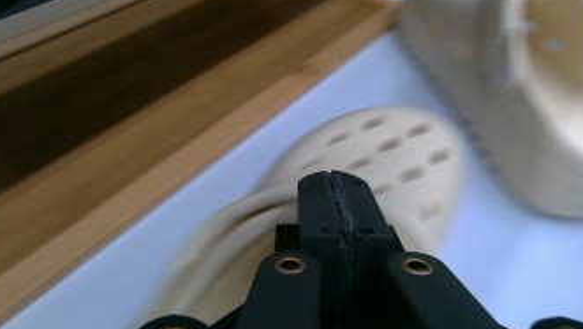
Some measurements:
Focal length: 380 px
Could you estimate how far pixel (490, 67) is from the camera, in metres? I'd estimate 0.261 m.
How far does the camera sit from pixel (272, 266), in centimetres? Around 7.1 cm.
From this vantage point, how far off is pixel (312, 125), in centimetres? About 29.4 cm.
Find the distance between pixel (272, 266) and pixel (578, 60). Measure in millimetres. Close to 310 mm.
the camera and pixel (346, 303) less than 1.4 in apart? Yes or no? no
